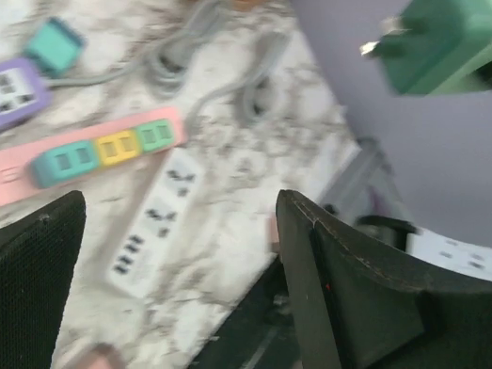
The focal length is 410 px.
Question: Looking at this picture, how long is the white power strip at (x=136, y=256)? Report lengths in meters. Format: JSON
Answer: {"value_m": 0.160}

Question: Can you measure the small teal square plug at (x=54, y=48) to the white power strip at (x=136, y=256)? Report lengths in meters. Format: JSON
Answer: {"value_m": 0.210}

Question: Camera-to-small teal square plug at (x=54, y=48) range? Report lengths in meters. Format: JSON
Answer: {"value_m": 0.381}

